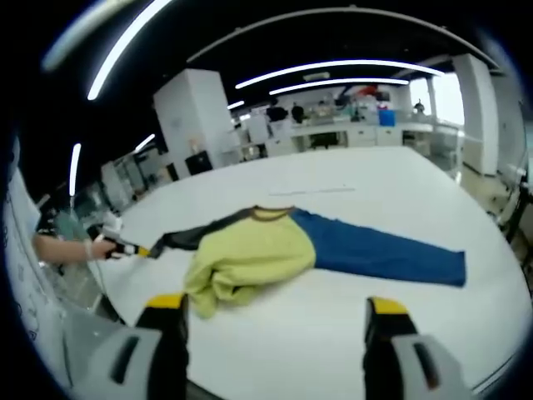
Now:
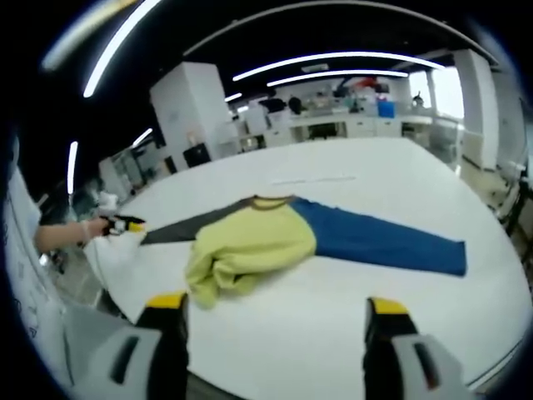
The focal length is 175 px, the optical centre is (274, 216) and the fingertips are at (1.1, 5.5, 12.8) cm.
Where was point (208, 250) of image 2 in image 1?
[208, 261]
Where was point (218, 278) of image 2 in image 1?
[217, 289]
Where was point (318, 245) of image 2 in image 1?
[317, 257]
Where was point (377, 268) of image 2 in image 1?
[377, 281]
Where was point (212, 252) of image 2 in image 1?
[212, 263]
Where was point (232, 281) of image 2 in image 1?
[230, 292]
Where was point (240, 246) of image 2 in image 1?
[239, 258]
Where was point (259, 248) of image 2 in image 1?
[258, 260]
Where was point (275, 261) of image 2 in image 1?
[274, 273]
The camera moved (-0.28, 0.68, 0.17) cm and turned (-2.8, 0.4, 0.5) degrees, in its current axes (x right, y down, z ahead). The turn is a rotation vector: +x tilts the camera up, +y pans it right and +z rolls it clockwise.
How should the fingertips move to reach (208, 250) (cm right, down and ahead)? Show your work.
In image 1: (208, 261)
Lens distortion: small
Corrected for the turn = (208, 261) rotated by (2.8, -0.4, -0.5) degrees = (208, 253)
Shift in y = 253 - 250 = 3 px, too small to triangulate
Estimated depth ≈ 28.2 cm
Right of the camera ≈ -11.3 cm
Down from the camera ≈ 5.8 cm
From the fingertips = (right, down, depth) - fingertips = (-11.3, 5.8, 28.2) - (1.1, 5.5, 12.8) = (-12.4, 0.3, 15.4) cm
Between the fingers? no
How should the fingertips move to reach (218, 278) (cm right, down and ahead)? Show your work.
In image 1: (217, 289)
Lens distortion: small
Corrected for the turn = (217, 289) rotated by (2.8, -0.4, -0.5) degrees = (217, 280)
Shift in y = 280 - 278 = 2 px, too small to triangulate
Estimated depth ≈ 25.8 cm
Right of the camera ≈ -8.9 cm
Down from the camera ≈ 9.9 cm
From the fingertips = (right, down, depth) - fingertips = (-8.9, 9.9, 25.8) - (1.1, 5.5, 12.8) = (-10.0, 4.4, 13.0) cm
Between the fingers? no
